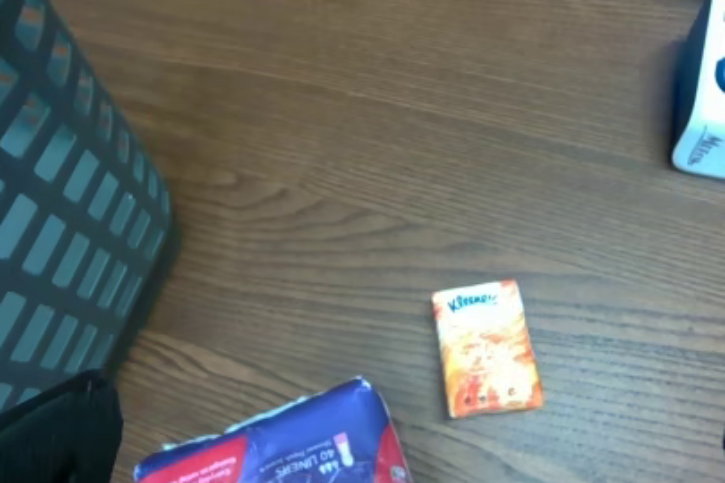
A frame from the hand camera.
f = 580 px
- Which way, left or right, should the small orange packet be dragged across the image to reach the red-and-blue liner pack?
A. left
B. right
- A.
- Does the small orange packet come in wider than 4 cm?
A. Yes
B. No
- A.
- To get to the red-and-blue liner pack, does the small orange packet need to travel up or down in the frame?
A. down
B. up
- A.
